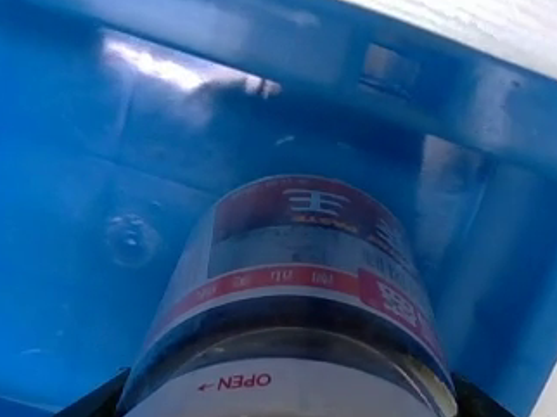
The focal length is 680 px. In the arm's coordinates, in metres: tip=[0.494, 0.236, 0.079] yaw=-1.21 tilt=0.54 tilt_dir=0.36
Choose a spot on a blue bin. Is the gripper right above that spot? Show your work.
Blue bin: at (21, 83)
Spot straight below the gripper: (295, 385)
Gap right in the picture ≈ -0.077 m
Gap up in the picture ≈ 0.061 m
Picture right, in the arm's axes = (cos(yaw), sin(yaw)) = (cos(-1.21), sin(-1.21)) = (0.353, -0.936)
Picture up, in the arm's axes = (-sin(yaw), cos(yaw)) = (0.936, 0.353)
Move = gap right × picture right + gap up × picture up = -0.077 × (0.353, -0.936) + 0.061 × (0.936, 0.353) = (0.030, 0.094) m
Goal = tip + move = (0.494, 0.236) + (0.030, 0.094) = (0.524, 0.330) m
Length of the move = √(0.030² + 0.094²) = 0.099 m
Lined up (within 0.02 m)? 0.099 ≥ 0.02, so no
